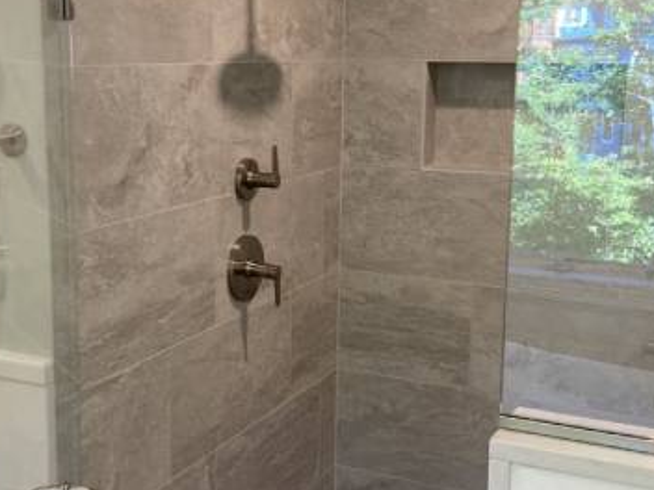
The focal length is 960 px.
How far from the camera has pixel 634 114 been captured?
1176mm

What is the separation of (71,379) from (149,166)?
1.41ft

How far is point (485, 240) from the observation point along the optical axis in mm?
2515

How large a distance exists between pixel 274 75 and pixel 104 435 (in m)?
0.94

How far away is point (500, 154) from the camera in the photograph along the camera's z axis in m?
2.54

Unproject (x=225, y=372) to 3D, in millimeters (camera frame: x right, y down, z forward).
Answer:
(-224, 280, 2118)

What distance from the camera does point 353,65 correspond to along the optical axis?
8.44 ft

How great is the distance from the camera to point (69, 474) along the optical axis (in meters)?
1.58

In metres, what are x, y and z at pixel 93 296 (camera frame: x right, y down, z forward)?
(-0.40, 0.09, 1.64)

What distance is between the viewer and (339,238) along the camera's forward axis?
105 inches

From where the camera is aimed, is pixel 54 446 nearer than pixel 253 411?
Yes

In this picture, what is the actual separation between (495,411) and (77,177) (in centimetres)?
141

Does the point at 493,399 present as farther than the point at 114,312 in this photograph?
Yes

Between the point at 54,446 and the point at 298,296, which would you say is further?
the point at 298,296

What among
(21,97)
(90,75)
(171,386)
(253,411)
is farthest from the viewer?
(253,411)

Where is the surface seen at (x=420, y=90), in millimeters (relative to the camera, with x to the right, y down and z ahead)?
(243, -405, 2524)

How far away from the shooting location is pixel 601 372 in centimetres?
126

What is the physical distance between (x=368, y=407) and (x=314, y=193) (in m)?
0.64

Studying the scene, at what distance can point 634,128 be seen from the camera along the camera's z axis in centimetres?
118

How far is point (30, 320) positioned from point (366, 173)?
138 cm

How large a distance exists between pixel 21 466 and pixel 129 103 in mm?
669

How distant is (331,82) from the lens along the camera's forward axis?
99.6 inches

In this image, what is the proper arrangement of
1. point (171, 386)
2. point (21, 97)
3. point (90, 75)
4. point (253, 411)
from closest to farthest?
point (21, 97) → point (90, 75) → point (171, 386) → point (253, 411)
